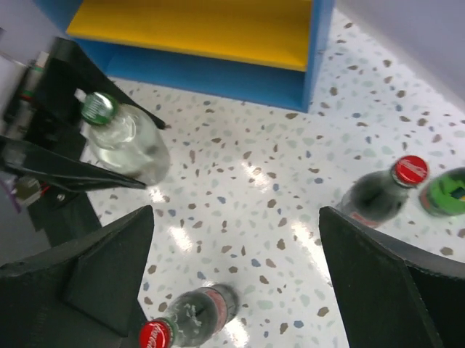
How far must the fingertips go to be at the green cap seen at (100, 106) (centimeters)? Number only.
13.9
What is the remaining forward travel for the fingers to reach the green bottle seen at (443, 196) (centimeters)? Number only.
17.0
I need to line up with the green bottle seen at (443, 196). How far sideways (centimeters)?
31.0 to the right
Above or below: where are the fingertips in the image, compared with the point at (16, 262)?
above
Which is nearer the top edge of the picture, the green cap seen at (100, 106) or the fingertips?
the green cap seen at (100, 106)
